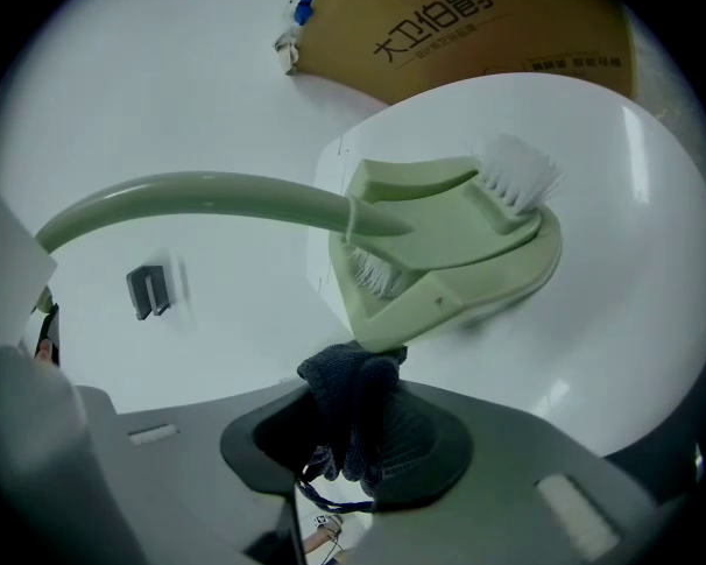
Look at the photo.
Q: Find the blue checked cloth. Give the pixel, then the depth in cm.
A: not in this picture
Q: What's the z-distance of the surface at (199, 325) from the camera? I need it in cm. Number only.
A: 57.3
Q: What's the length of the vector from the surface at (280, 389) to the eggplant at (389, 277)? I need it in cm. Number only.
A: not in view
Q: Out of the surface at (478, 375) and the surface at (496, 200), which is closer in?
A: surface at (496, 200)
